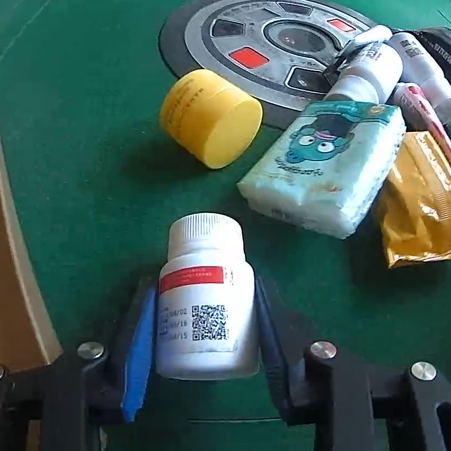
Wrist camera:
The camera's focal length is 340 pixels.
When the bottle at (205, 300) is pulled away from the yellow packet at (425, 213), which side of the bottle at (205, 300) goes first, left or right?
Left

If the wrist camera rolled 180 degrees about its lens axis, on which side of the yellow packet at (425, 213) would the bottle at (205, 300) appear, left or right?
Right

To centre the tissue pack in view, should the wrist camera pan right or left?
Right

